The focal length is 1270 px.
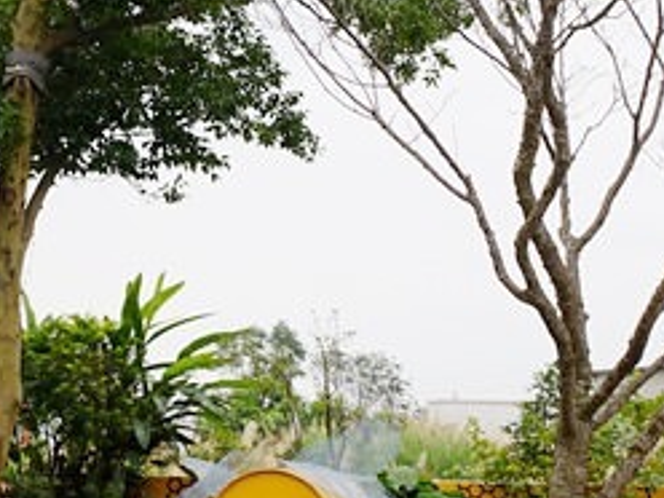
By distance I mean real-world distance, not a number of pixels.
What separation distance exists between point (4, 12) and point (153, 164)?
1.58 m

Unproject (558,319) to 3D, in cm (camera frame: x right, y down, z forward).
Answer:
(82, 26, 465)

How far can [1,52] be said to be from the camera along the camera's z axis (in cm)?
836

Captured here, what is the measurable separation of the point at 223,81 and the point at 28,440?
3333mm

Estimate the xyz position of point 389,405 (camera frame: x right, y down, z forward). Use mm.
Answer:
(548, 1512, 12172)

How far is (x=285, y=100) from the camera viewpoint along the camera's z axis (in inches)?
362

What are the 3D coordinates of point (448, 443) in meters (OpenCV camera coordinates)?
(0.98, 1.65, 10.71)

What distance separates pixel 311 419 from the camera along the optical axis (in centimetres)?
1057

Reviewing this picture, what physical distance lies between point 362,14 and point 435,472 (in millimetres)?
4966

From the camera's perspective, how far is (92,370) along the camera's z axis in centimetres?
949

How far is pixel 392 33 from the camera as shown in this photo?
295 inches

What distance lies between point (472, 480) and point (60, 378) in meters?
3.27

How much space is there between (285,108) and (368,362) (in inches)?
187

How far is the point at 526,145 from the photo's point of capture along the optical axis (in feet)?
14.9

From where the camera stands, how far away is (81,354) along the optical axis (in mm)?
9570

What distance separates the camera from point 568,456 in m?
4.65

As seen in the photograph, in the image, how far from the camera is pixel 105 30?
332 inches
